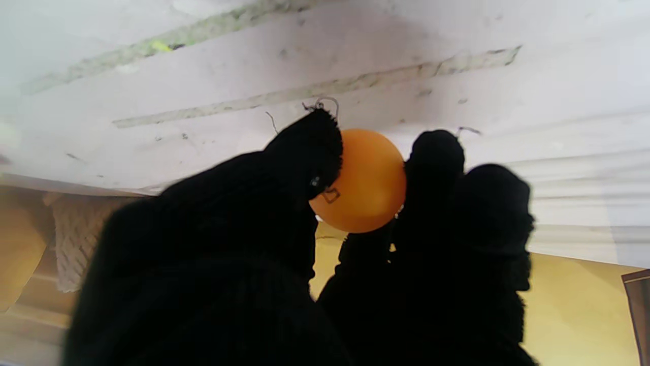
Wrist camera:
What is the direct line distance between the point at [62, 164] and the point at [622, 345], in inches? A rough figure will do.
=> 32 in
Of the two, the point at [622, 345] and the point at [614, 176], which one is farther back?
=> The point at [622, 345]
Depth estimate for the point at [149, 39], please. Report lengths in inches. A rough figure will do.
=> 5 in
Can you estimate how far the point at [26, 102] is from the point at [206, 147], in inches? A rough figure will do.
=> 5 in
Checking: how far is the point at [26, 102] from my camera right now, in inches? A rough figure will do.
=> 8 in
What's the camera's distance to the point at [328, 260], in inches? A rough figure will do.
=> 18 in
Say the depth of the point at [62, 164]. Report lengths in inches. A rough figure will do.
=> 13 in
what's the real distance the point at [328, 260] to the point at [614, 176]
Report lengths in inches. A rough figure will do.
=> 14 in
